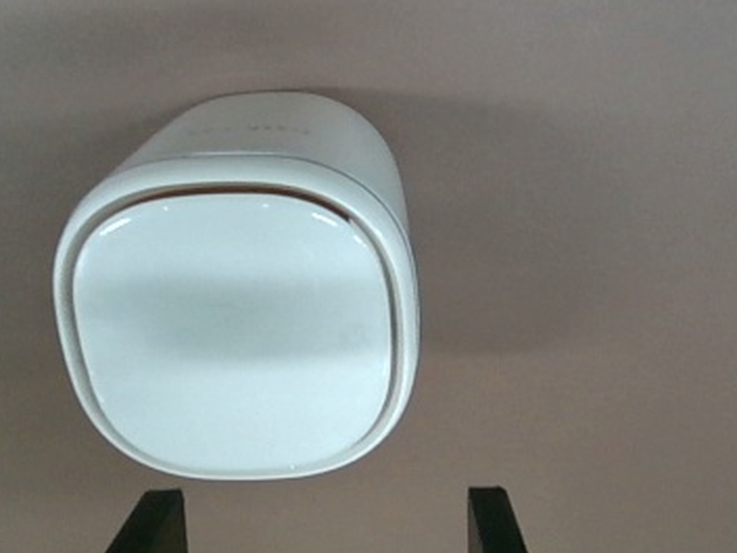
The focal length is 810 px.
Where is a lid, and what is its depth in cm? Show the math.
Pixel: (236, 322)
Opposite edges: (76, 332), (395, 332)
Size in the image = 395 - 76 = 319 px
Actual size ≈ 11.8 cm
Depth = focal length · actual size / size in the image = 810 · 11.8 / 319 = 30.0 cm
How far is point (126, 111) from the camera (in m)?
0.404
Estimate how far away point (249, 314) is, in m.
0.292
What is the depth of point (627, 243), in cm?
42.7
